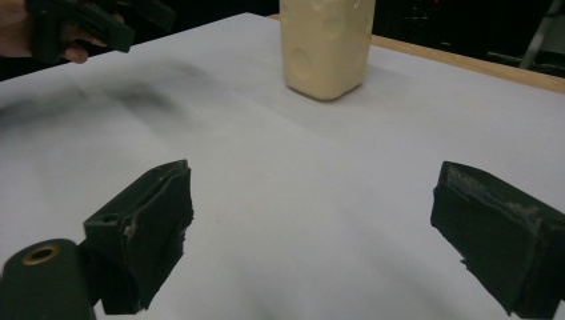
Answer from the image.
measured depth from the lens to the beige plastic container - 11.3in
